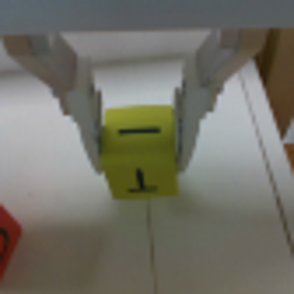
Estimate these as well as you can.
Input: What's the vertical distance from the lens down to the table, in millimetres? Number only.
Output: 198
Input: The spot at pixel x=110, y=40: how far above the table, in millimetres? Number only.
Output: 21
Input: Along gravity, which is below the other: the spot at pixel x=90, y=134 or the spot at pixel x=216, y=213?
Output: spot at pixel x=216, y=213
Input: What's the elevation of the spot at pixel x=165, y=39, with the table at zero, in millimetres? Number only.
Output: 16
